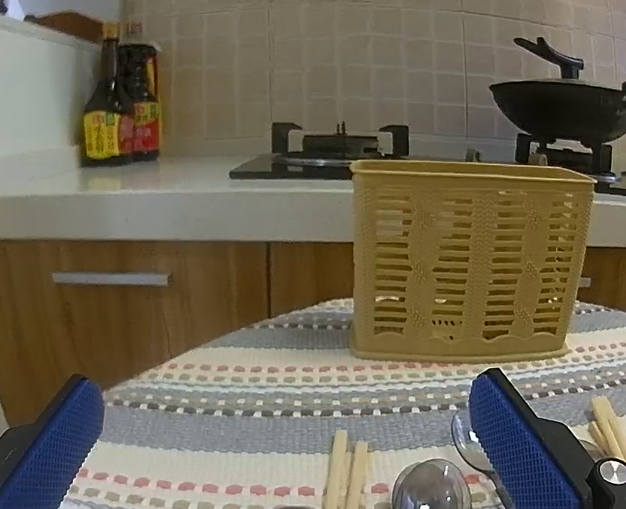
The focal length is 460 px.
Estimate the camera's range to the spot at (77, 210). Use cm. 43.9
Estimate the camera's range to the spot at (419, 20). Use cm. 93.8
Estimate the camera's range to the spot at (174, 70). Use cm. 96.1
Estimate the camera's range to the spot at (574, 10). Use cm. 91.8
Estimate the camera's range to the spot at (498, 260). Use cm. 31.7
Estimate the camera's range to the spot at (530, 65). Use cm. 96.3
